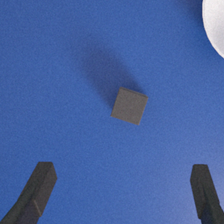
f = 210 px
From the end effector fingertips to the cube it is 6.3 inches.
